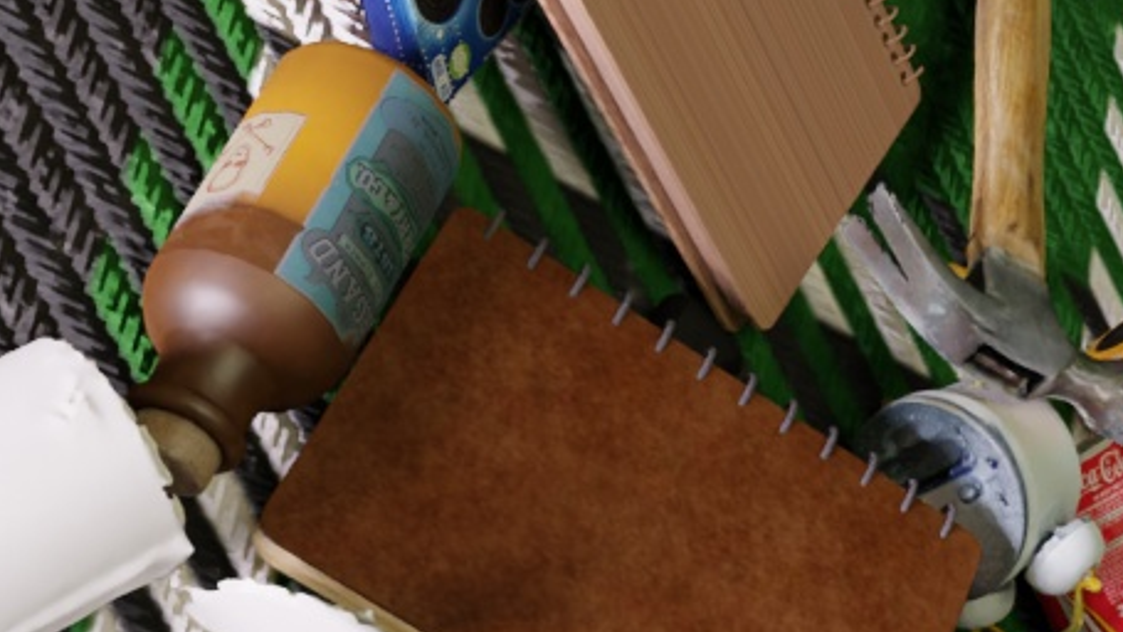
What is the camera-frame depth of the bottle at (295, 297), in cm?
71.8
